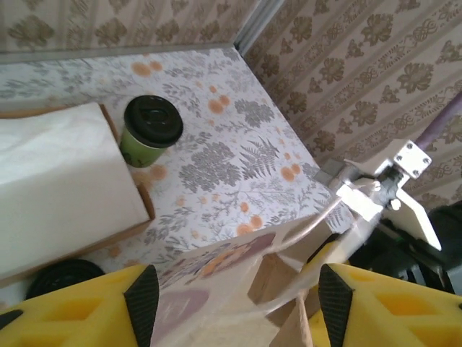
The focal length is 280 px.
**Swiping the black lid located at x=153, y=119 toward the gripper: right or left, from the camera's view?**
right

**Looking at this photo directly, which side of the picture is the cardboard box located at x=137, y=229 on, left or right?**
left

**Would turning the camera right reduce the error in centring the cardboard box located at x=137, y=229?**
no

